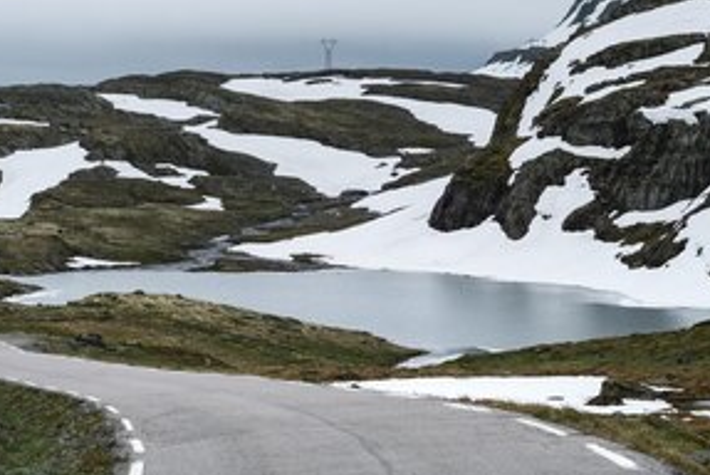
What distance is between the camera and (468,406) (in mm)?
28330

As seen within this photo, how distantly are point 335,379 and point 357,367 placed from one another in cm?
1618

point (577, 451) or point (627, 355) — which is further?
point (627, 355)

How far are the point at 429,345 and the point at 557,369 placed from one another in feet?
75.5

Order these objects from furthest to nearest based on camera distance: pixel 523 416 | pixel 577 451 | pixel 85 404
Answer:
pixel 85 404
pixel 523 416
pixel 577 451

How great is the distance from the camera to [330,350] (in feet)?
254

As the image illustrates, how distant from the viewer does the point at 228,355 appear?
2855 inches

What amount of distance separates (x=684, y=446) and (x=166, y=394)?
51.9 ft

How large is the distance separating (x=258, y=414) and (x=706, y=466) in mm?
11619

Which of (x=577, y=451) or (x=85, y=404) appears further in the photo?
(x=85, y=404)

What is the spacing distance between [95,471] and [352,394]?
1359cm

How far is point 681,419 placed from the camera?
112 ft

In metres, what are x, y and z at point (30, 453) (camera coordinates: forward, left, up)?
(24.05, 6.81, -4.54)

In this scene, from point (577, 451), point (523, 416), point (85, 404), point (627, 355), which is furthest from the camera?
point (627, 355)

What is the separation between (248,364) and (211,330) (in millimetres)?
14173

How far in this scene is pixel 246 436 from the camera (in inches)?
882

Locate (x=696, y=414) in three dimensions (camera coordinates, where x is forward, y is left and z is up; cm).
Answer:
(3593, -1105, -572)

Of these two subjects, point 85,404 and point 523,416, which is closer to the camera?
point 523,416

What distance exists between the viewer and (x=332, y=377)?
5387 centimetres

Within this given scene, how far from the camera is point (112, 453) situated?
21.3m

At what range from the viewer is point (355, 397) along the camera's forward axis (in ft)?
102

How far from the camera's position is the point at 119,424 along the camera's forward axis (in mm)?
25898

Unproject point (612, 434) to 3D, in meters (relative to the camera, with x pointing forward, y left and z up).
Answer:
(21.59, -4.99, -3.80)
